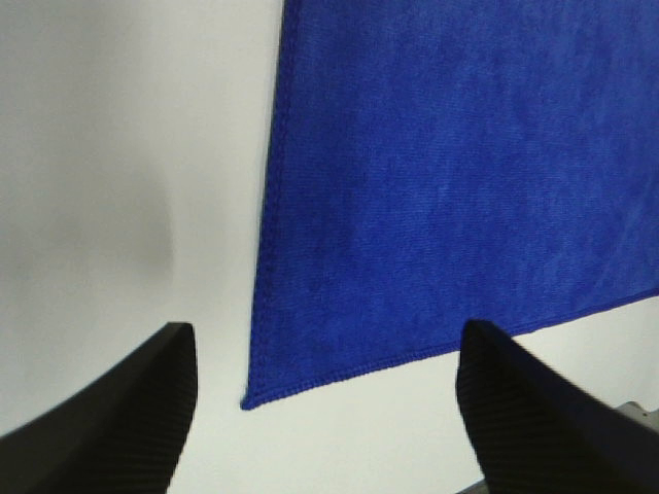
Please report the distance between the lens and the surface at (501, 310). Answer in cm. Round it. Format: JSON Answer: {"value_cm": 25}
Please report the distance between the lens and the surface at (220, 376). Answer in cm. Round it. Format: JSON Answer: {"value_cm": 17}
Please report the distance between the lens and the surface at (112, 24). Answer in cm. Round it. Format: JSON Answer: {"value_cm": 13}
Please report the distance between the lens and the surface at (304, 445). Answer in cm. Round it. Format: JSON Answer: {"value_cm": 20}
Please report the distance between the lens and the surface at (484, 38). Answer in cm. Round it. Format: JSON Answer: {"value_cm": 20}
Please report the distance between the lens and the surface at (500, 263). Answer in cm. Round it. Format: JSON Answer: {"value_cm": 24}
